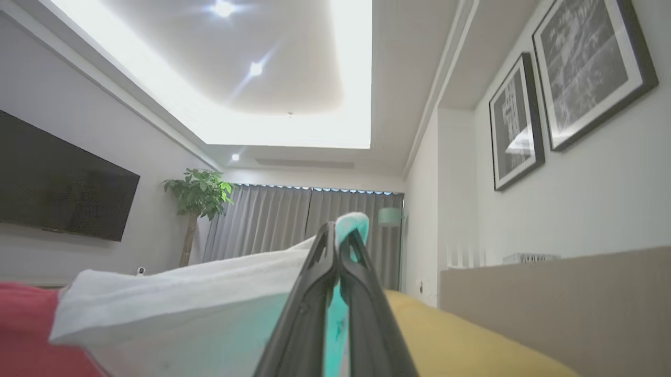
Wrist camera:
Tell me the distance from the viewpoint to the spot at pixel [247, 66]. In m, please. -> Approximately 2.292 metres.
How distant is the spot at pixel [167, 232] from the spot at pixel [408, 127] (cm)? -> Approximately 314.5 centimetres.
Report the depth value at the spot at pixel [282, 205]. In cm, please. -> Approximately 403.7 centimetres.
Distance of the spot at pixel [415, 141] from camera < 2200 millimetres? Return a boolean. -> False
